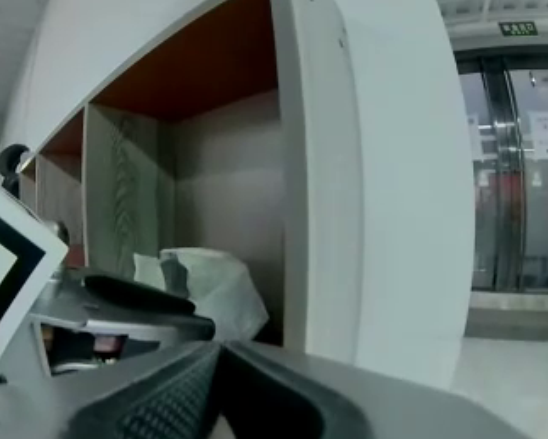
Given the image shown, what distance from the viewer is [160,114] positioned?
0.295m

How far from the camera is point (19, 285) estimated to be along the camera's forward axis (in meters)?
0.066

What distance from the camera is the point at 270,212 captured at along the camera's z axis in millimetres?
267

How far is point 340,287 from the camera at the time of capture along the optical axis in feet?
0.513

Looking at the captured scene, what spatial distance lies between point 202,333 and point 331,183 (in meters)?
0.129

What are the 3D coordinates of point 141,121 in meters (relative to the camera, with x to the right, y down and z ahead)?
(-0.167, -0.129, 0.288)

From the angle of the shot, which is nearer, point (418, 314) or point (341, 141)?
point (341, 141)

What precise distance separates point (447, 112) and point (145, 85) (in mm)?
272

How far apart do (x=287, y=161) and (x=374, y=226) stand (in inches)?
5.58

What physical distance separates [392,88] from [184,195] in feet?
0.887

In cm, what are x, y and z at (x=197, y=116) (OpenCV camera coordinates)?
(-9.7, -13.7, 31.2)

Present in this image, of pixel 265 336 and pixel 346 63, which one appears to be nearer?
pixel 346 63

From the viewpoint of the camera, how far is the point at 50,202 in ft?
1.313

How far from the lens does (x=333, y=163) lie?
0.140 meters

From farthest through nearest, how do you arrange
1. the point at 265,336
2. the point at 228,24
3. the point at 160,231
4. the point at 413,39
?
the point at 160,231 > the point at 265,336 > the point at 413,39 > the point at 228,24

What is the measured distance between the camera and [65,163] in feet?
1.388

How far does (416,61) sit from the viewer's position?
0.196m
